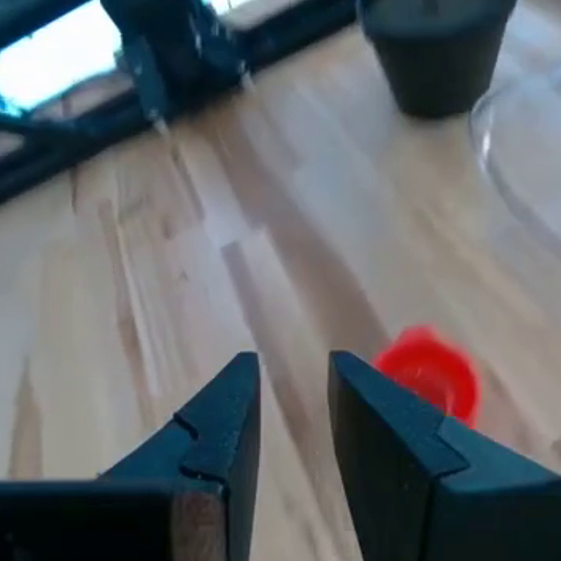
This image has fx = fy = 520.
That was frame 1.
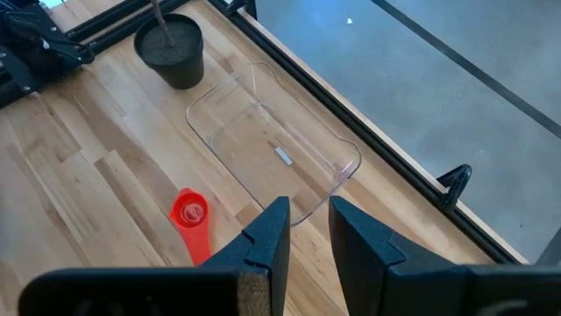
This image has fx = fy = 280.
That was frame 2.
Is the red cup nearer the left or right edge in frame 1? Right.
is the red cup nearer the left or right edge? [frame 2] Left.
